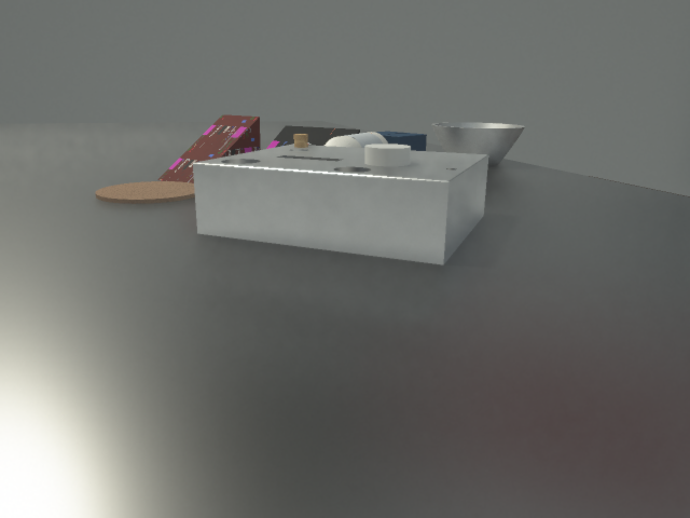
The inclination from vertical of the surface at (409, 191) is 0°.
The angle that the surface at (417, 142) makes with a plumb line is 0°.
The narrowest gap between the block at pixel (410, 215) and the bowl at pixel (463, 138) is 28.7 centimeters.
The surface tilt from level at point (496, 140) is 61°.
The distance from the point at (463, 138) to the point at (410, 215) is 45.5 centimeters.
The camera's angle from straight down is 73°.
